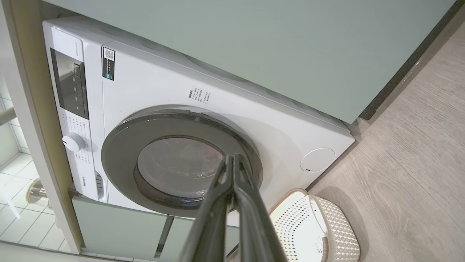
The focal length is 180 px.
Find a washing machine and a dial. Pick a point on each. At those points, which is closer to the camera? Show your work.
Washing machine: pixel (158, 113), depth ≈ 42.2 cm
Dial: pixel (73, 141), depth ≈ 49.5 cm
Depths: 42.2 < 49.5
Closer to the camera: washing machine
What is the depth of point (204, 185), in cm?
65.5
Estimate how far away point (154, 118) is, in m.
0.425
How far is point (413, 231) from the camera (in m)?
0.359
